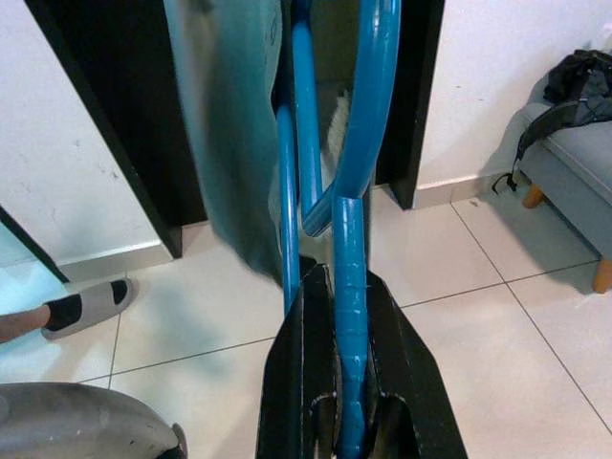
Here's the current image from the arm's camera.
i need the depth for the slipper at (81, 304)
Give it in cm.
Approximately 107.3 centimeters.
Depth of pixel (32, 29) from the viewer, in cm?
74.3 centimeters, roughly.
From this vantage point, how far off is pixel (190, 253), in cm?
Estimated at 121.9 centimeters.
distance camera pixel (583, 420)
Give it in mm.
830 millimeters.
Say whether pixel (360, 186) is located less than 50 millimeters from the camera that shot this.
No.
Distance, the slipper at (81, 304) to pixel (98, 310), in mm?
Somewhere around 46 millimeters.
